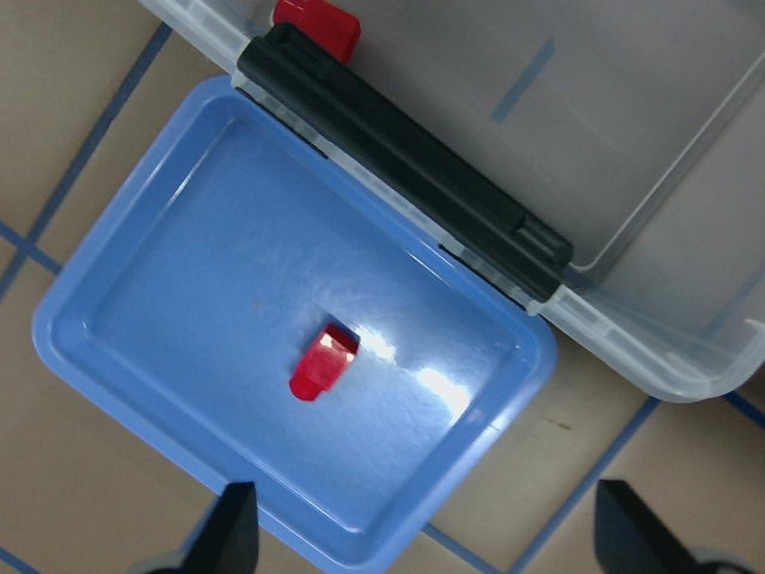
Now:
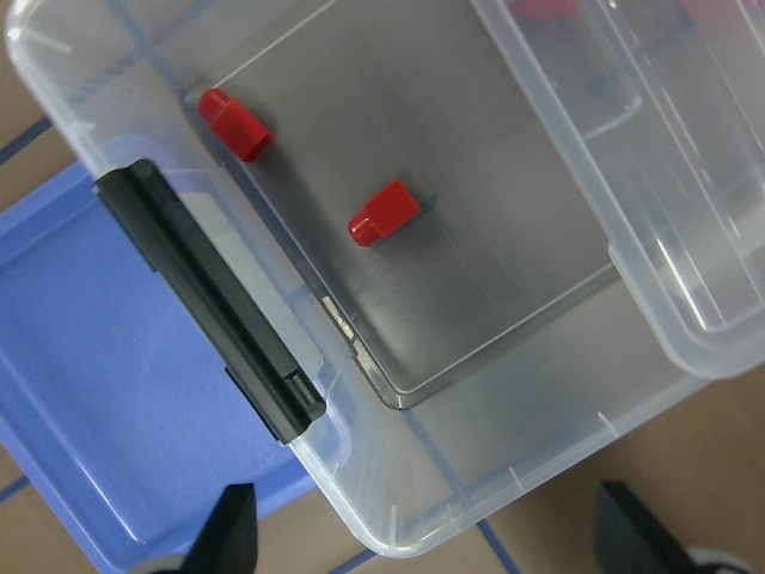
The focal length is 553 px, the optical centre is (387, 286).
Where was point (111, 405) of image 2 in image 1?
[277, 391]
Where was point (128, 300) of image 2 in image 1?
[260, 271]
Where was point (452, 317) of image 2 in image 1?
[614, 167]
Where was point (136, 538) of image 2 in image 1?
[351, 529]
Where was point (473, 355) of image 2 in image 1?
[651, 202]
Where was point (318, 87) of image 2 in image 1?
out of view
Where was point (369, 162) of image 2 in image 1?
[470, 26]
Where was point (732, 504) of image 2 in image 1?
out of view
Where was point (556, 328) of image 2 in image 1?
[733, 139]
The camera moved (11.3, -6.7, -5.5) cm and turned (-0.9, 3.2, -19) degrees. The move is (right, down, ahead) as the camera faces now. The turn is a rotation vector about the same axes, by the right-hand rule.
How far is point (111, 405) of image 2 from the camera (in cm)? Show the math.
Same point in image 1: (277, 391)
Lens distortion: small
Without the rotation = (277, 391) rotated by (0.9, -3.2, 19) degrees = (218, 337)
Parallax in x = 218 - 111 = 107 px
Pixels from centre = 218 - 387 = -169 px
Depth = (focal length * move right - pixels from centre * move ahead) / parallax = (553 * 11.3 - (-169) * (-5.5)) / 107 = (6248.9 - 929.5) / 107 = 5319.4 / 107 = 49.7 cm
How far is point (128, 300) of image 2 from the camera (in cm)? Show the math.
Same point in image 1: (260, 271)
Lens distortion: small
Without the rotation = (260, 271) rotated by (0.9, -3.2, 19) degrees = (241, 216)
Parallax in x = 241 - 128 = 113 px
Pixels from centre = 241 - 387 = -146 px
Depth = (focal length * move right - pixels from centre * move ahead) / parallax = (553 * 11.3 - (-146) * (-5.5)) / 113 = (6248.9 - 803) / 113 = 5445.9 / 113 = 48.2 cm
